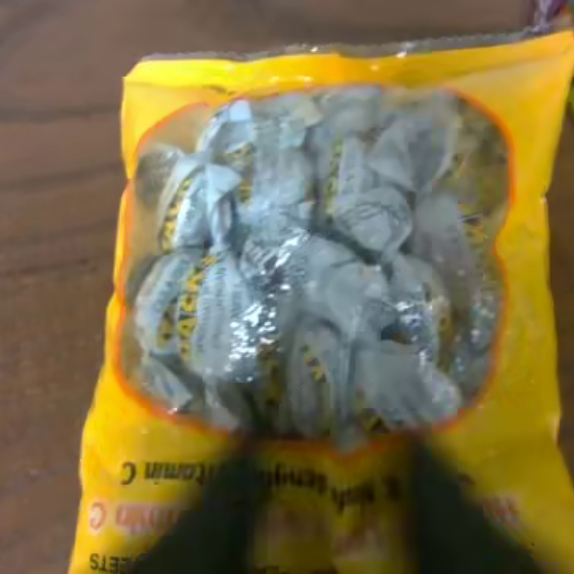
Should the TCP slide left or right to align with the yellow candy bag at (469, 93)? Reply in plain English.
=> To center on the yellow candy bag at (469, 93), the arm must translate right.
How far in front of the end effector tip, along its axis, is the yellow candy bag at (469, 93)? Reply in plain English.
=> Projected onto the approach axis, the distance from the fingertips to the yellow candy bag at (469, 93) comes to 2.3 cm.
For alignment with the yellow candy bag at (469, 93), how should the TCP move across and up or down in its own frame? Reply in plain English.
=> To line the gripper up with the yellow candy bag at (469, 93) in its own frame, it should move 2.5 cm to the right and 6.4 cm up.
